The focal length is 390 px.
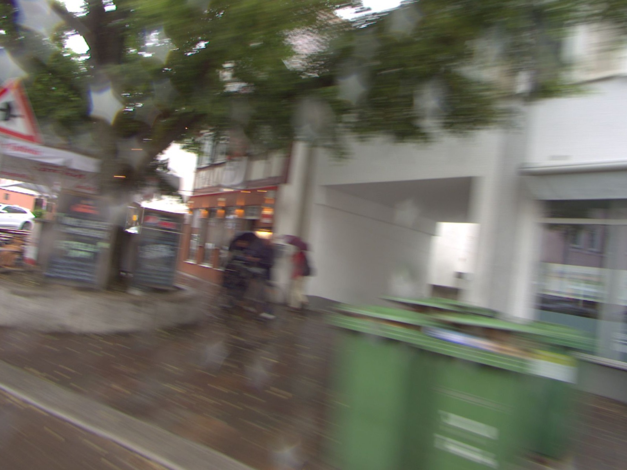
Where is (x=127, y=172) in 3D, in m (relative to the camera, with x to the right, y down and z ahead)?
(-3.07, -0.99, 6.31)

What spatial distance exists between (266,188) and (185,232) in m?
4.12

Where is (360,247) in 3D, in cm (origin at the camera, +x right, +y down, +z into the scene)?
(132, 34, 1087)

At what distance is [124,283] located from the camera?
647cm

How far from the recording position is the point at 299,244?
8695 millimetres

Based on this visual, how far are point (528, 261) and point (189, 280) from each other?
11156 mm

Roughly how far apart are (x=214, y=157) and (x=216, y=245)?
3.14m

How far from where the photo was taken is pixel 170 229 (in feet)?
21.7

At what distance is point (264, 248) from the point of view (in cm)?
786

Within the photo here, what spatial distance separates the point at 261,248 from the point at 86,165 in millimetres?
3483

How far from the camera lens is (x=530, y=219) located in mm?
6358

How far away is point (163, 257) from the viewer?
6479mm

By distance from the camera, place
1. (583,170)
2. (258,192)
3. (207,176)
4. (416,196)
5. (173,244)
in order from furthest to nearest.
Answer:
(207,176), (258,192), (416,196), (173,244), (583,170)

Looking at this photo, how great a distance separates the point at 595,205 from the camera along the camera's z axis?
642cm

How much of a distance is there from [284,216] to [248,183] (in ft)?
6.67

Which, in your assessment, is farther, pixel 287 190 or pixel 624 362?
pixel 287 190

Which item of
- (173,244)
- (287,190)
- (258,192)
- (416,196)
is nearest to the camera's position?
(173,244)

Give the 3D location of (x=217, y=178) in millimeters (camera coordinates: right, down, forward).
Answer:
(-3315, -1867, 13285)

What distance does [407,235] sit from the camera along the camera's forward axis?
483 inches

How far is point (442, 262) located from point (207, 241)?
8.85 meters

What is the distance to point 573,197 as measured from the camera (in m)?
5.80

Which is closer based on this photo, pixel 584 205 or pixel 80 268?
pixel 80 268

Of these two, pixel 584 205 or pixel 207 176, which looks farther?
pixel 207 176
